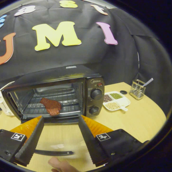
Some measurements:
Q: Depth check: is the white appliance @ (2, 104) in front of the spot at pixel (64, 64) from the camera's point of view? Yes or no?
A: Yes.
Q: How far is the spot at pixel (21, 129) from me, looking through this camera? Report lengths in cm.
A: About 5.9 cm.
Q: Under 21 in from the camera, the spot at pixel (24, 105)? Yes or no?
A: Yes.
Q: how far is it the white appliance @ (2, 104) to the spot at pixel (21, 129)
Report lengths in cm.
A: About 32.3 cm.
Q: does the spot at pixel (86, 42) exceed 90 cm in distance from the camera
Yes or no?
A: No.
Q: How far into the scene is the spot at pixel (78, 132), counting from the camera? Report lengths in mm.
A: About 227 mm.
